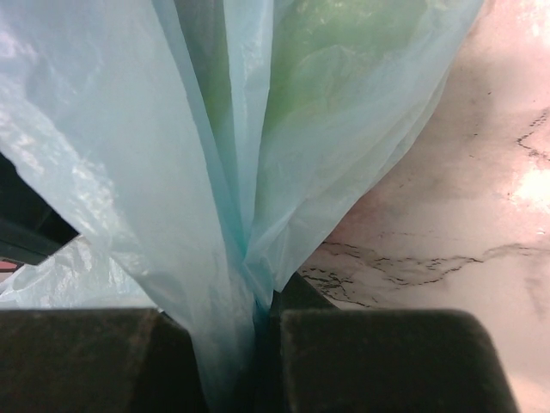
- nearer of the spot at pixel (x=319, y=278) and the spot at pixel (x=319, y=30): the spot at pixel (x=319, y=30)
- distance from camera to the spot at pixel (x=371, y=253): 13.1cm
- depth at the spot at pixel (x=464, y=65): 9.8cm
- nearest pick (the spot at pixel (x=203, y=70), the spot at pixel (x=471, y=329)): the spot at pixel (x=471, y=329)
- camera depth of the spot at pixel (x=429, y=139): 10.9cm
